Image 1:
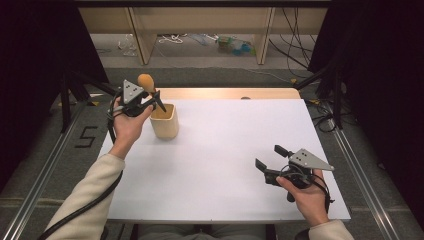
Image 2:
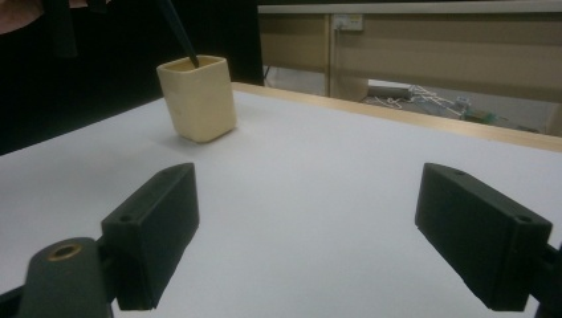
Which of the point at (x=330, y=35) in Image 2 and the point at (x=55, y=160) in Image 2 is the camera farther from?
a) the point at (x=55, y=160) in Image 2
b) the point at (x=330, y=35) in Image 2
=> b)
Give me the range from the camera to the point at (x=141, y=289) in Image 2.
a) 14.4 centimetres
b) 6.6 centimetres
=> b)
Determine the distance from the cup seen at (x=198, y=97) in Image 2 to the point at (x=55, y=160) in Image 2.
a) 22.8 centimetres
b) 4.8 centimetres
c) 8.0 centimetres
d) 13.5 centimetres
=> a)
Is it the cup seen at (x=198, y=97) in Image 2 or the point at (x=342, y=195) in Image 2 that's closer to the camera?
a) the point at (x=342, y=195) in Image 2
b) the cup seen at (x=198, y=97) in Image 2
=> a)
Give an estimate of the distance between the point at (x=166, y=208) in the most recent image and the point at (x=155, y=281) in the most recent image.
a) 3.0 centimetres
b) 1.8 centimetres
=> b)
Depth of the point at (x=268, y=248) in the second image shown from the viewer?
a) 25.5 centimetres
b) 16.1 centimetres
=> a)
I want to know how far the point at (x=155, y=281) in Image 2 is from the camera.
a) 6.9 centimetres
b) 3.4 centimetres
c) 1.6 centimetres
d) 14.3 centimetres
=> a)
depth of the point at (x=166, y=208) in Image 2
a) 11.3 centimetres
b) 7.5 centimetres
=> b)
